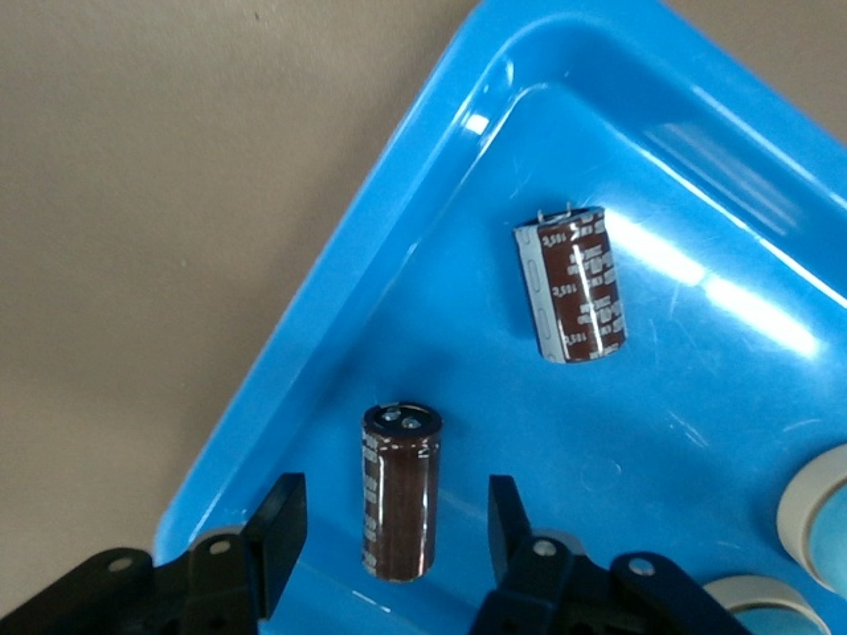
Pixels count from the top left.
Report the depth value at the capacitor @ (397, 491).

It's about 7in away.

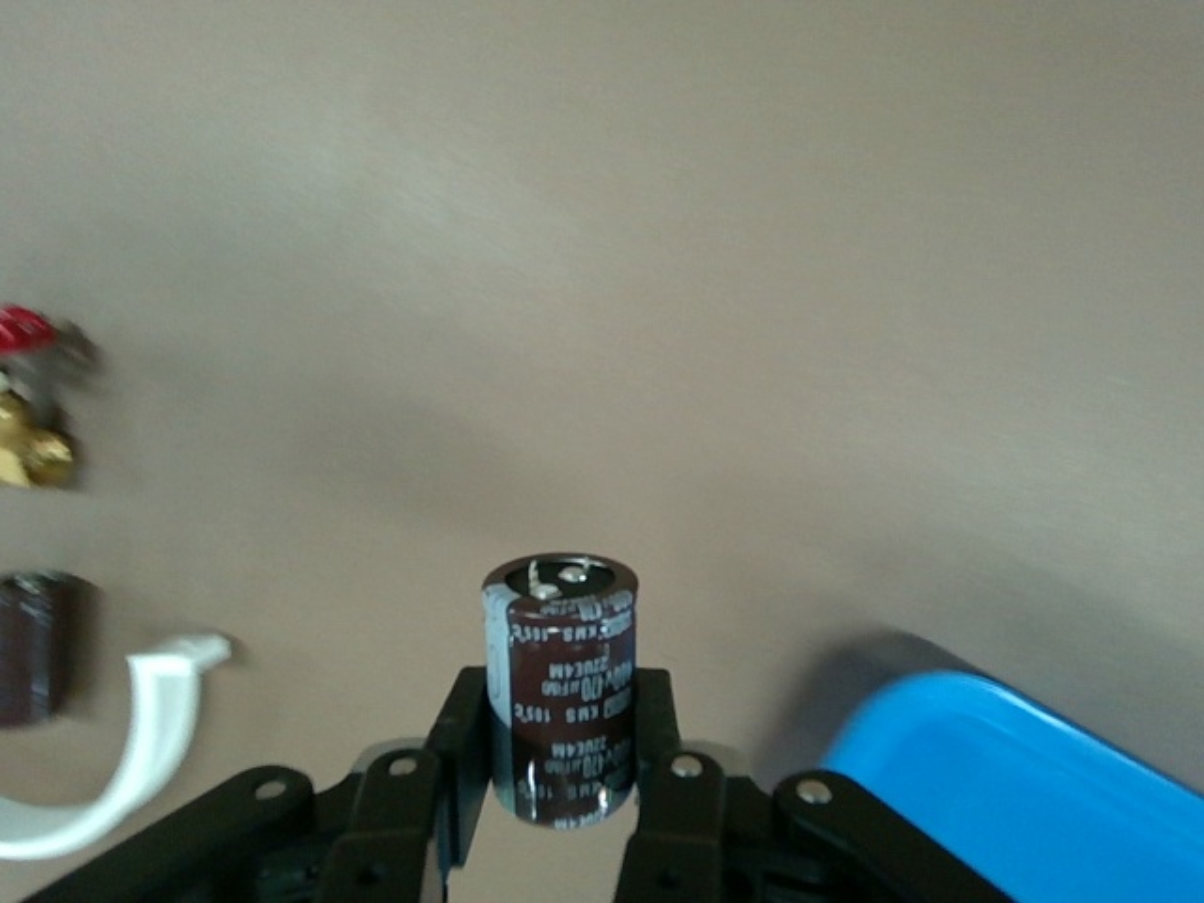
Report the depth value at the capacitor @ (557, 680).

It's about 5in away.

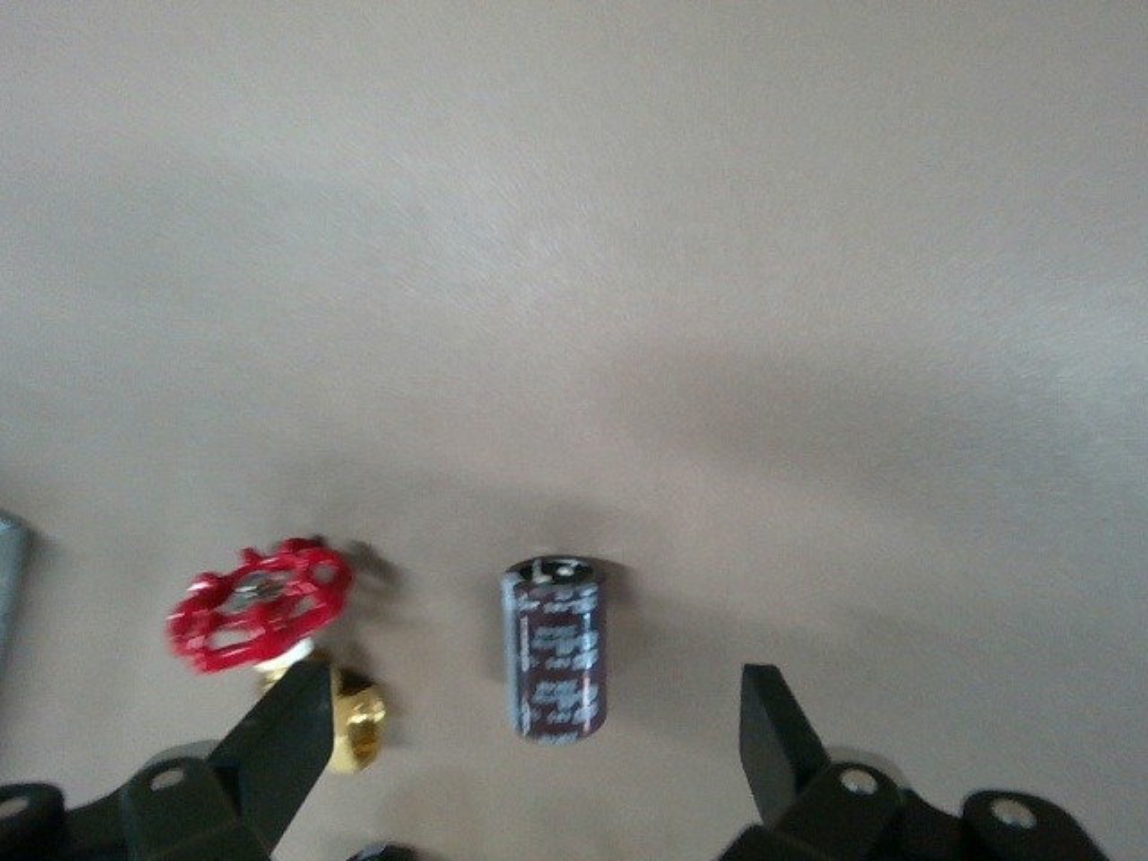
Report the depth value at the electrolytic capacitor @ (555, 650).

It's about 8in away.

